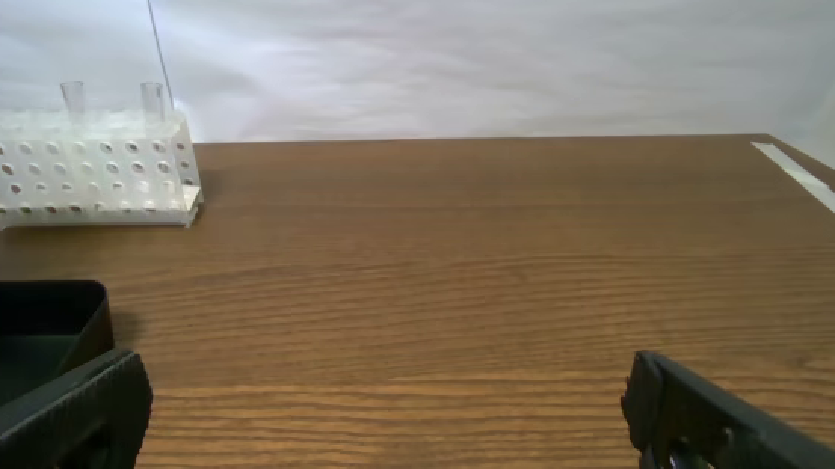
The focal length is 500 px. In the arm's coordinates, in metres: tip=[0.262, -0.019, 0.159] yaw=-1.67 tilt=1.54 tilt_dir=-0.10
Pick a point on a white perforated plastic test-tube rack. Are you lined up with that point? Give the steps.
White perforated plastic test-tube rack: at (80, 166)
Where the gripper would land if lowered straight down: below the picture
Offset right in the picture ≈ -0.272 m
Offset up in the picture ≈ 0.322 m
Picture right, in the arm's axes = (cos(yaw), sin(yaw)) = (cos(-1.67), sin(-1.67)) = (-0.099, -0.995)
Picture up, in the arm's axes = (-sin(yaw), cos(yaw)) = (0.995, -0.099)
Move = offset right × picture right + offset up × picture up = -0.272 × (-0.099, -0.995) + 0.322 × (0.995, -0.099) = (0.347, 0.239) m
New position = tip + move = (0.262, -0.019) + (0.347, 0.239) = (0.609, 0.220) m
Distance to move = √(0.347² + 0.239²) = 0.421 m
Lined up (within 0.02 m)? 0.421 ≥ 0.02, so no
